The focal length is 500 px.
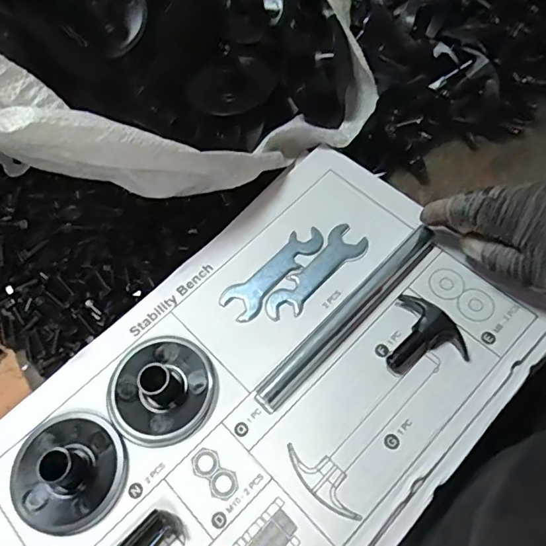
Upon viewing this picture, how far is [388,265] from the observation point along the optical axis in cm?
37.8

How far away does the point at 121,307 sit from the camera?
411 mm

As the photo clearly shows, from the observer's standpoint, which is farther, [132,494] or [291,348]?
[291,348]

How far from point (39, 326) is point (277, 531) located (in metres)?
0.249

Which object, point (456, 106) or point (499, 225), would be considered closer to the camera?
point (499, 225)

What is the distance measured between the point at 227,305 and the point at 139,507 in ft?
0.479

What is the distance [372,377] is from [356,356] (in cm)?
1.8

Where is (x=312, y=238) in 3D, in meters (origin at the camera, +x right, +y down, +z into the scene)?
(0.031, -0.027, 0.390)

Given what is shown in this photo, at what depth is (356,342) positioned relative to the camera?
1.156 ft

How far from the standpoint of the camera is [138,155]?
0.321 m

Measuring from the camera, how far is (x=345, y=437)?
321mm

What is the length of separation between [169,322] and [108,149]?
0.427ft

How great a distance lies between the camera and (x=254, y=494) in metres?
0.309

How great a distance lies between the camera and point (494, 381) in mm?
331

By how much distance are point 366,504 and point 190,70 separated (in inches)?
13.93

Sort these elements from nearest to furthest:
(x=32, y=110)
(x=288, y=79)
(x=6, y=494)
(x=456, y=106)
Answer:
(x=32, y=110) < (x=6, y=494) < (x=288, y=79) < (x=456, y=106)

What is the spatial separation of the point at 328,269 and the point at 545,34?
33.3cm

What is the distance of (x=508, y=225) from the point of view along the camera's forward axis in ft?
1.021

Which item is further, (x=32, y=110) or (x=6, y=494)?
(x=6, y=494)

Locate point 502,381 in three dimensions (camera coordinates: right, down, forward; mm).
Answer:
(152, 72, 330)

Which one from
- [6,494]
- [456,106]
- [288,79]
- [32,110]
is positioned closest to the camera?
[32,110]

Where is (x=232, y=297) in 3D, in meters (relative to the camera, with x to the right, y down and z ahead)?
(-0.031, 0.018, 0.375)

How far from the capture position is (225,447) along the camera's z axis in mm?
324
